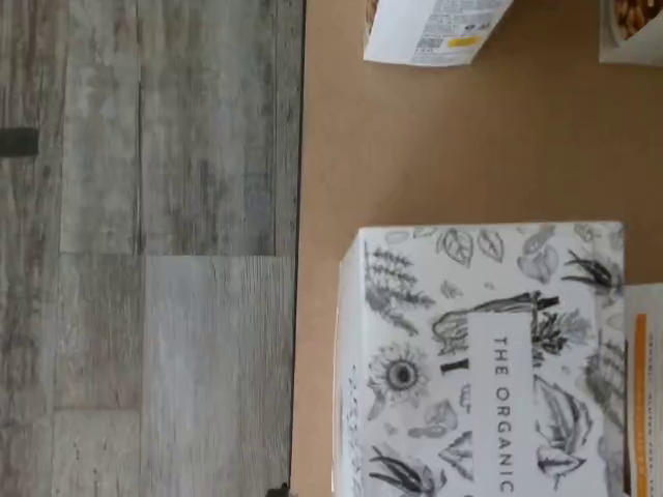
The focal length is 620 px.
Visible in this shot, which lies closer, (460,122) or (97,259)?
(460,122)

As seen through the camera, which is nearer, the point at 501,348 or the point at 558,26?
the point at 501,348

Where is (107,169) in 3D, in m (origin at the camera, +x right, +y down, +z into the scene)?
(-0.148, -0.058, 0.399)

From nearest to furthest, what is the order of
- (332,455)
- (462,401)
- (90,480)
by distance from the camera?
1. (462,401)
2. (332,455)
3. (90,480)

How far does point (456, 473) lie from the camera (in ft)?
0.47

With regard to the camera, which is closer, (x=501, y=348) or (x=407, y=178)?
(x=501, y=348)

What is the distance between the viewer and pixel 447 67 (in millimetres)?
335

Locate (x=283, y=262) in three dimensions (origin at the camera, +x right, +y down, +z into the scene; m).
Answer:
(-0.037, 0.002, 0.402)

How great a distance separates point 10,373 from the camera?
1.278ft

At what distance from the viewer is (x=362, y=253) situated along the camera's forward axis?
0.490ft

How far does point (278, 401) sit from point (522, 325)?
274 millimetres

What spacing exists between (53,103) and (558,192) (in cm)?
31.3

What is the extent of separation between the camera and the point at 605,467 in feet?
0.47

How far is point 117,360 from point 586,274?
0.32m

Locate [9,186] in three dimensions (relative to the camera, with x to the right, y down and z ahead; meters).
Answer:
(-0.208, -0.046, 0.396)

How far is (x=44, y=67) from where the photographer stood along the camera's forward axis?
0.40 m

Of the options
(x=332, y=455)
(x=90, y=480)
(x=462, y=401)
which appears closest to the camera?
(x=462, y=401)

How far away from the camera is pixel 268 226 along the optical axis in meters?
0.40

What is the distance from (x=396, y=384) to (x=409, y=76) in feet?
0.75

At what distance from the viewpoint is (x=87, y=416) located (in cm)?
39.0

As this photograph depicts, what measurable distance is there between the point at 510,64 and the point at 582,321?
227mm

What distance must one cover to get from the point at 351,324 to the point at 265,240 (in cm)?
23.0

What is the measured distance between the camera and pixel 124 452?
1.278 feet
